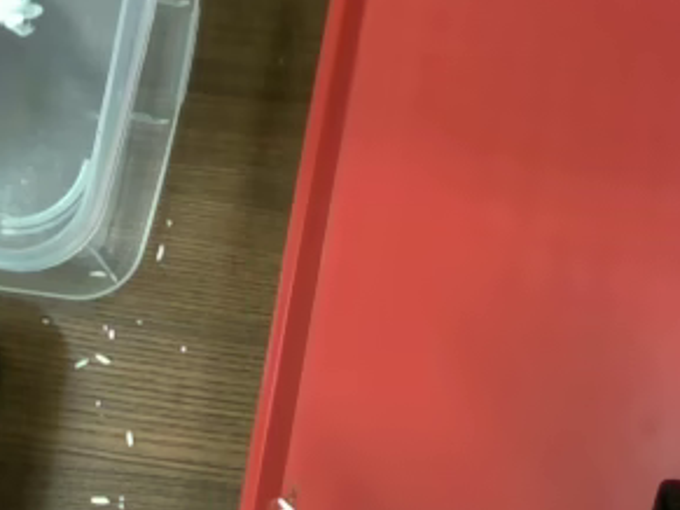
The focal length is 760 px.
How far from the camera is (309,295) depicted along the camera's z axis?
0.908ft

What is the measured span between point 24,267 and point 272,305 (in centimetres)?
8.9

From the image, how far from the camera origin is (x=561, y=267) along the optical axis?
0.982 ft

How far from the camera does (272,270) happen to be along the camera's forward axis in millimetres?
281

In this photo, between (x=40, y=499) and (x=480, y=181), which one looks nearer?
(x=40, y=499)

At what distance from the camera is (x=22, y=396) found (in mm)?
260

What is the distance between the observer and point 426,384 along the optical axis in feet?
0.935

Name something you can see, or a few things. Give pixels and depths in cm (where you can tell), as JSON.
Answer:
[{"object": "flat red plastic tray", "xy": [611, 181], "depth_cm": 30.6}, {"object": "clear plastic rectangular tub", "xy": [132, 43]}]

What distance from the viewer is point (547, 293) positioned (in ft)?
0.975

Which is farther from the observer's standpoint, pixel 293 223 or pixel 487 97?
pixel 487 97

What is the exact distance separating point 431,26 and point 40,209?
0.163m

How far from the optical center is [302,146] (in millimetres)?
288

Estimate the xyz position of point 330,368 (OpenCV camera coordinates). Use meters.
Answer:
(-0.004, 0.041, 0.279)

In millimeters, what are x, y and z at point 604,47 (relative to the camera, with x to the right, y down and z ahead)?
(105, -83, 311)

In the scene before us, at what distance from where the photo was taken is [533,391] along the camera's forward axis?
29.2 cm

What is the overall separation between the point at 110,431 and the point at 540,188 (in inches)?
7.31

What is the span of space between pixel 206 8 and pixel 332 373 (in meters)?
0.146
